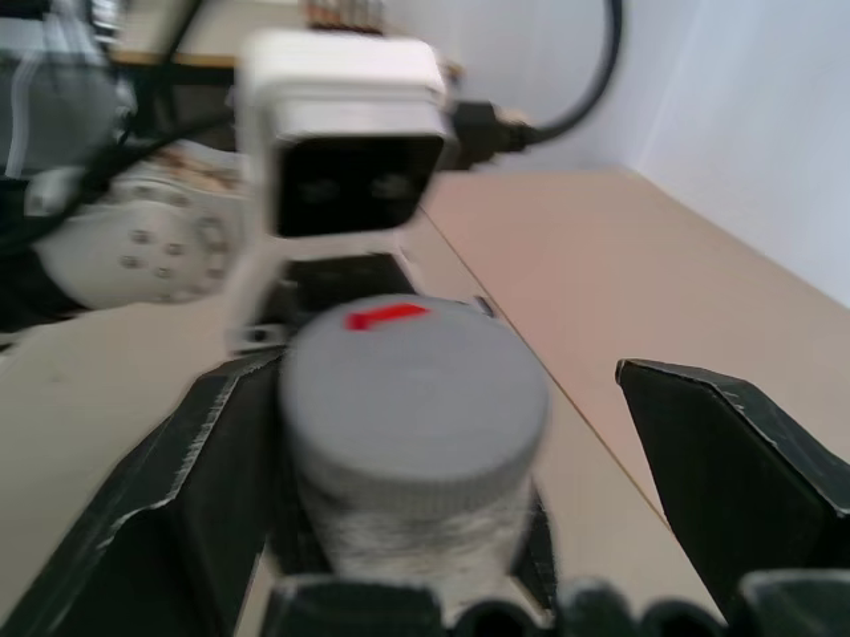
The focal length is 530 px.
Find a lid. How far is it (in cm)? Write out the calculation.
Position in the image: (417, 398)
Opposite edges: (281, 394), (547, 413)
Apparent size = sqrt((547 - 281)^2 + (413 - 394)^2) = 267 px
Actual size: about 4.4 cm
Depth = focal length * actual size / apparent size = 530 * 4.4 / 267 = 8.7 cm
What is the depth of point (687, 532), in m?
0.082
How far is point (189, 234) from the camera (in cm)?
20.1
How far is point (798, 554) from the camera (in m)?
0.061
